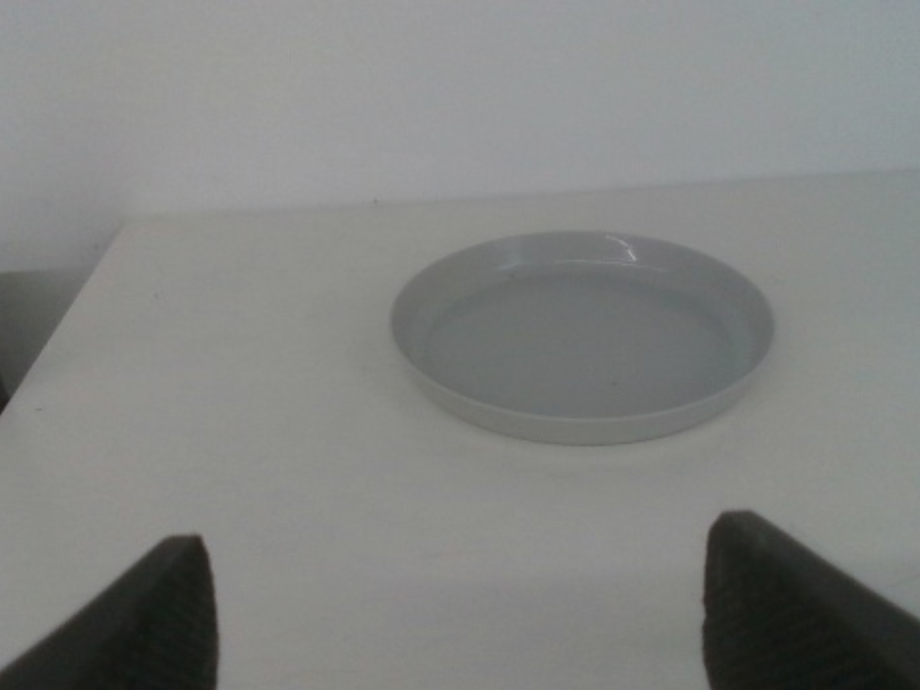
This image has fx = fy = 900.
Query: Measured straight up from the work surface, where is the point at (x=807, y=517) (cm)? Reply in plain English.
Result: Its height is 0.0 cm.
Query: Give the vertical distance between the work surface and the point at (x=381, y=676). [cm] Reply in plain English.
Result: Its height is 0.0 cm.
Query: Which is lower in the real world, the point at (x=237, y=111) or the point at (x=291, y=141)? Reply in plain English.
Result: The point at (x=291, y=141) is lower.
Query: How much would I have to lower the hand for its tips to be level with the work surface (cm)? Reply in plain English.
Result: The tips are 14.9 cm up.
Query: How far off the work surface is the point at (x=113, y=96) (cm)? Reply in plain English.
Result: Its height is 8.8 cm.
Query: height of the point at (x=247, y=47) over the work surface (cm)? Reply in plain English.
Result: Its height is 11.4 cm.
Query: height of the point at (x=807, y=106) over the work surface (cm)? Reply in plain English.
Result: Its height is 5.3 cm.
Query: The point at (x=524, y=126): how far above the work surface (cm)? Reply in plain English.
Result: Its height is 5.2 cm.
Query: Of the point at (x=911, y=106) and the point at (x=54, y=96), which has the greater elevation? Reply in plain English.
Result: The point at (x=54, y=96) is higher.
